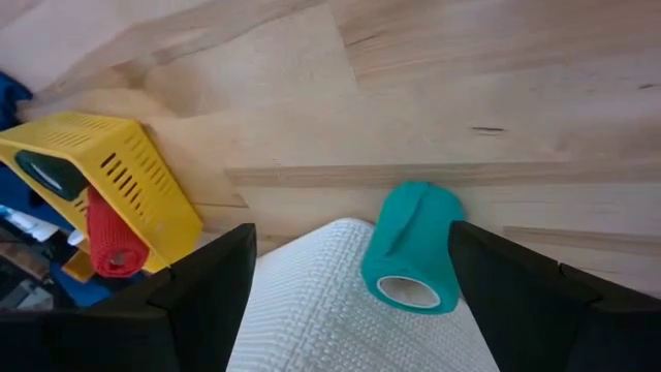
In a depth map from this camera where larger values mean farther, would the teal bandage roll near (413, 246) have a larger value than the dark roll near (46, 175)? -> No.
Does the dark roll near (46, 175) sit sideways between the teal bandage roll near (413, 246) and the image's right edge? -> No.
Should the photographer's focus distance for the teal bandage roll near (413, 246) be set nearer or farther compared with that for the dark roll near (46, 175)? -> Nearer.
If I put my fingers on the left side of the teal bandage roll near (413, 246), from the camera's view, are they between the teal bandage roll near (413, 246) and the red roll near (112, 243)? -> Yes.
